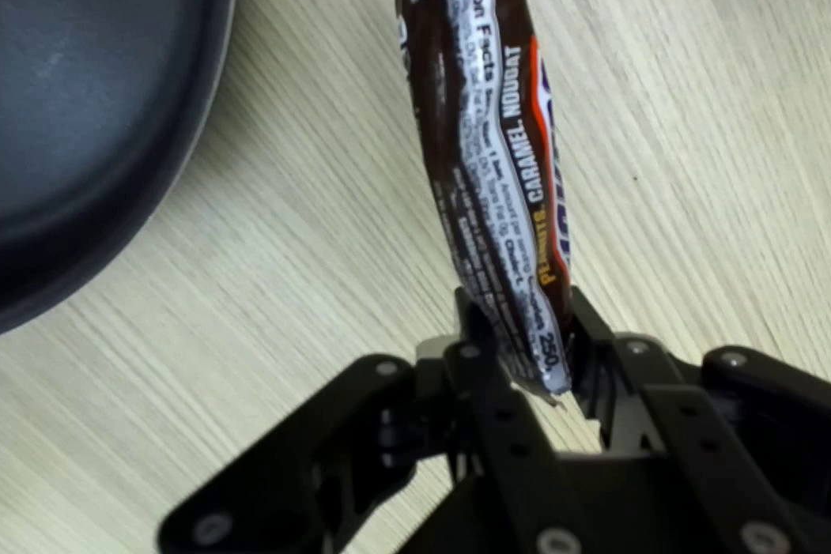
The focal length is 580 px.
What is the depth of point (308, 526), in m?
0.082
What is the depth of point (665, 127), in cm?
22.8
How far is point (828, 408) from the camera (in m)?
0.105
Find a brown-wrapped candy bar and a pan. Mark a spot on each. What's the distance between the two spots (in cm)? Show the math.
Brown-wrapped candy bar: pixel (497, 143), depth ≈ 13.3 cm
Pan: pixel (102, 258), depth ≈ 17.4 cm
Offset across the image ≈ 11.6 cm
Depth offset = 17.4 − 13.3 = 4.1 cm
Straight-line distance = √(offset across the image² + depth offset²) = √(11.6² + 4.1²) = 12.3 cm
